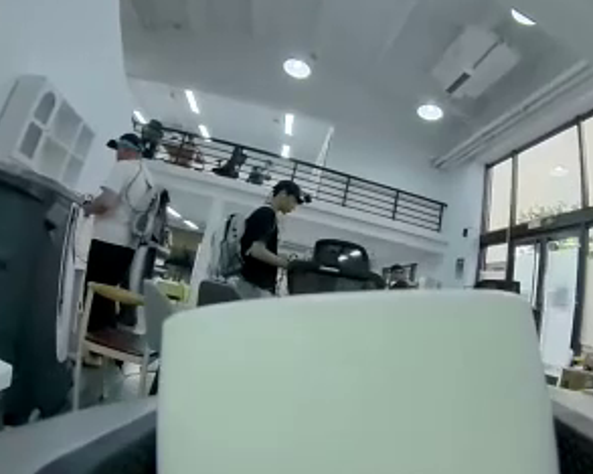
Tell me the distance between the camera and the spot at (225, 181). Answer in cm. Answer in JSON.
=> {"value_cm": 635}
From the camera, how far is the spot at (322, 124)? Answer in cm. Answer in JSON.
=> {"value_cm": 690}
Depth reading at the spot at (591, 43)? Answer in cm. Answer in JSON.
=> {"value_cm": 96}
